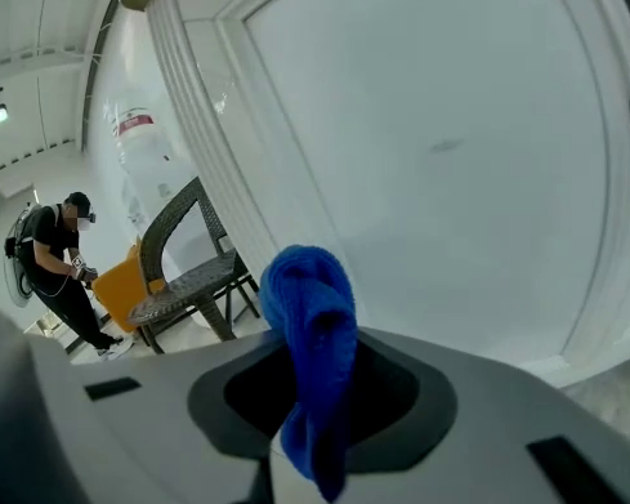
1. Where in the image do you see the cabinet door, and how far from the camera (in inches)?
(428, 141), 3.4 inches
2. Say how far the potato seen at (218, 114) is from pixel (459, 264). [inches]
I can't see the potato here.
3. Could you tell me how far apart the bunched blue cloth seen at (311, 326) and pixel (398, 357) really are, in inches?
About 1.5 inches.
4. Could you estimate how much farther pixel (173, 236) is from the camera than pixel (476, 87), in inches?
About 27.0 inches.
